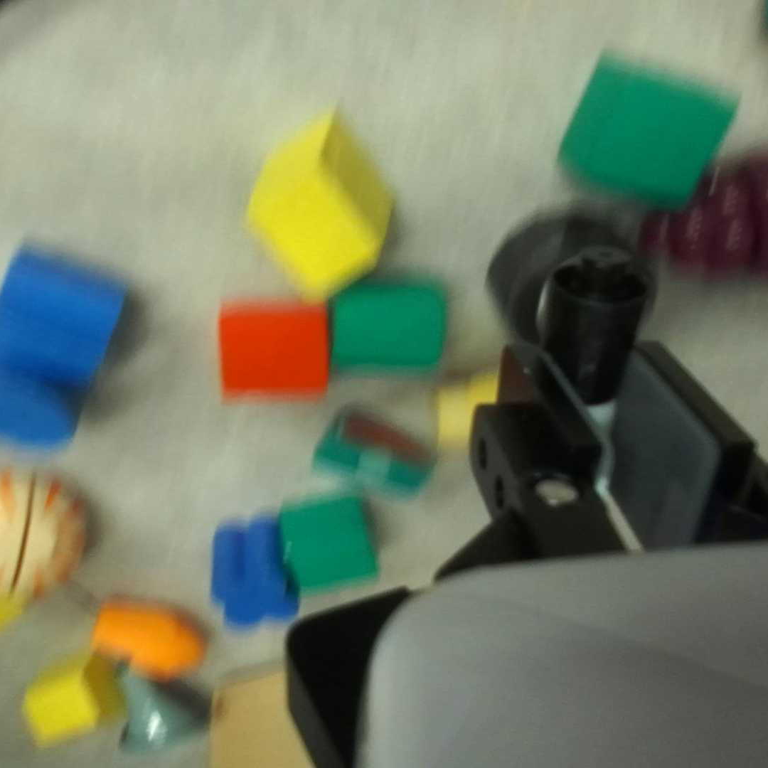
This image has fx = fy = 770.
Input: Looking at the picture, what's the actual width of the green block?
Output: Maybe 46 millimetres.
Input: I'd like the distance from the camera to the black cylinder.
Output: Approximately 147 millimetres.
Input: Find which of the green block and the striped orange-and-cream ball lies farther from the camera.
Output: My answer is the striped orange-and-cream ball.
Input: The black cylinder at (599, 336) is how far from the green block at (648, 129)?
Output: Close to 126 millimetres.
